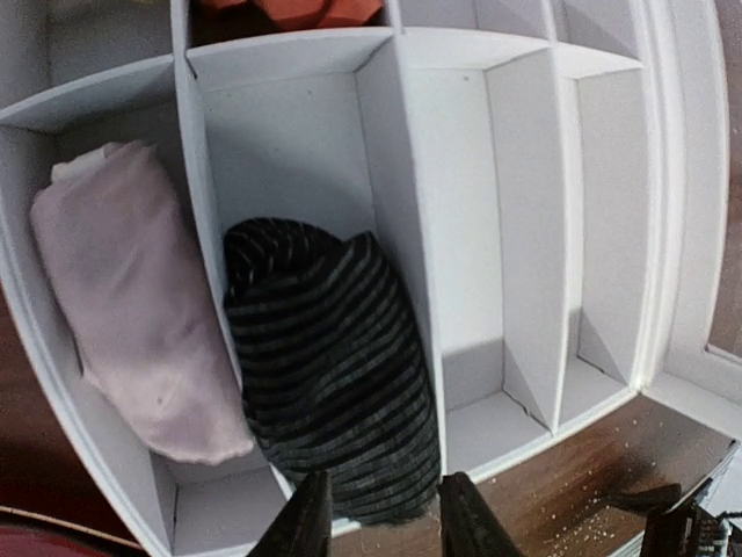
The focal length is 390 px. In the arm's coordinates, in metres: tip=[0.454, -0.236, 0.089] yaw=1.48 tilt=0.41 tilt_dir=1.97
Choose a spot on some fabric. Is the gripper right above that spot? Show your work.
Fabric: at (339, 393)
Spot straight below the gripper: (362, 446)
Error right in the picture ≈ -0.006 m
Error up in the picture ≈ 0.018 m
Picture right, in the arm's axes = (cos(yaw), sin(yaw)) = (cos(1.48), sin(1.48)) = (0.091, 0.996)
Picture up, in the arm's axes = (-sin(yaw), cos(yaw)) = (-0.996, 0.091)
Move = error right × picture right + error up × picture up = -0.006 × (0.091, 0.996) + 0.018 × (-0.996, 0.091) = (-0.018, -0.004) m
Goal = tip + move = (0.454, -0.236) + (-0.018, -0.004) = (0.436, -0.240) m
Length of the move = √((-0.018)² + (-0.004)²) = 0.018 m
Lined up (within 0.02 m)? 0.018 < 0.02, so yes
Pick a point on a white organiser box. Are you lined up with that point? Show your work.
White organiser box: at (529, 151)
Spot straight below the gripper: (362, 446)
Error right in the picture ≈ 0.077 m
Error up in the picture ≈ 0.091 m
Picture right, in the arm's axes = (cos(yaw), sin(yaw)) = (cos(1.48), sin(1.48)) = (0.091, 0.996)
Picture up, in the arm's axes = (-sin(yaw), cos(yaw)) = (-0.996, 0.091)
Move = error right × picture right + error up × picture up = 0.077 × (0.091, 0.996) + 0.091 × (-0.996, 0.091) = (-0.084, 0.085) m
Goal = tip + move = (0.454, -0.236) + (-0.084, 0.085) = (0.370, -0.151) m
Length of the move = √((-0.084)² + 0.085²) = 0.120 m
Lined up (within 0.02 m)? 0.120 ≥ 0.02, so no
